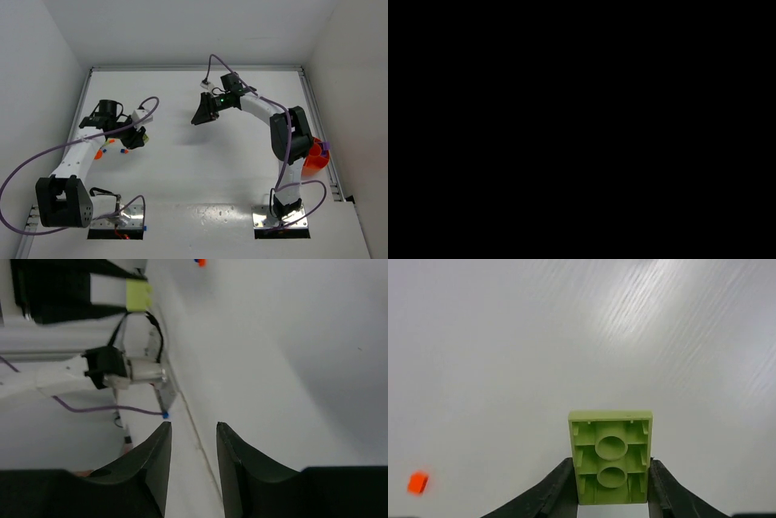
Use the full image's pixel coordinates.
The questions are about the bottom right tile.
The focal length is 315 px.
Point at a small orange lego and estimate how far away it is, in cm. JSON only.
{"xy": [417, 481], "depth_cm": 25.8}
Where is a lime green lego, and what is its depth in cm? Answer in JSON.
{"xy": [611, 446], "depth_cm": 12.5}
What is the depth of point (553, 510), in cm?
9.3
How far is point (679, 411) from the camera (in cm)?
26.4
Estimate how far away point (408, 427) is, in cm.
25.5
